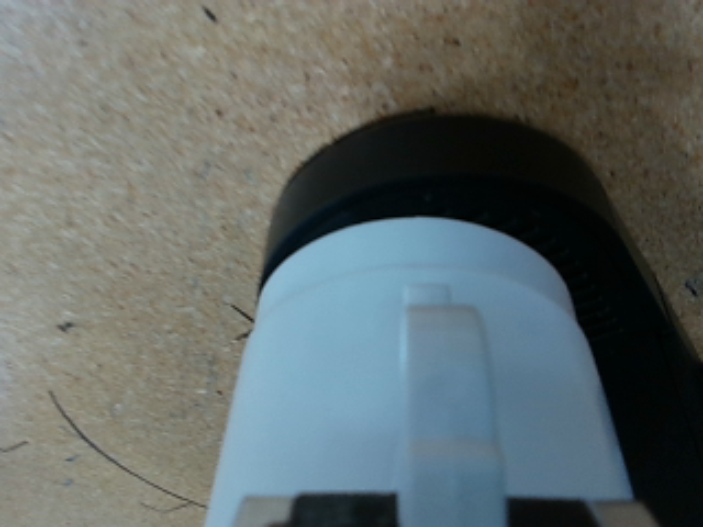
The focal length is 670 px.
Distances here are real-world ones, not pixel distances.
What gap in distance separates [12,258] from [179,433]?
0.13 m

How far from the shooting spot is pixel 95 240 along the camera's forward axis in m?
0.24

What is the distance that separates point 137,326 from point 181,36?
133 millimetres

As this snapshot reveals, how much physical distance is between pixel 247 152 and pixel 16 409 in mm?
199

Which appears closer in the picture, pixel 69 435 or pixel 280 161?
pixel 280 161

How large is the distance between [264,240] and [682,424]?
146 millimetres

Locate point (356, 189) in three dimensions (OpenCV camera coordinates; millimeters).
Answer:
(-2, -20, 182)

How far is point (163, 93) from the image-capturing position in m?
0.20

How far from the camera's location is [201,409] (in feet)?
1.05

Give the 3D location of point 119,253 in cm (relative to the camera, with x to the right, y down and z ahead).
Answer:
(-8.8, -0.3, 24.3)

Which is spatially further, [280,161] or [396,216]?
[280,161]

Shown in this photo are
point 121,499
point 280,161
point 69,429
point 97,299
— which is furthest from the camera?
point 121,499

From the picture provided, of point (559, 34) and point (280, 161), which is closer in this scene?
point (559, 34)

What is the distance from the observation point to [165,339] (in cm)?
27.9

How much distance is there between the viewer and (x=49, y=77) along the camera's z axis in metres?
0.19

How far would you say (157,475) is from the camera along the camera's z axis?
36.8cm

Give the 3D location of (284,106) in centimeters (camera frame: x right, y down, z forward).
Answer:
(-2.3, -4.6, 19.7)

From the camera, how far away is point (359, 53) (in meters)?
0.18

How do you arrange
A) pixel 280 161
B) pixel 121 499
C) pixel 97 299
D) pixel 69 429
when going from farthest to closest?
pixel 121 499 > pixel 69 429 > pixel 97 299 > pixel 280 161

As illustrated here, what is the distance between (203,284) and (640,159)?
159mm

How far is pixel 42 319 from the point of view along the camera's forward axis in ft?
0.89

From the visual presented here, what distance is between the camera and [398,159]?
184 mm

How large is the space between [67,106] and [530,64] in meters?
0.13
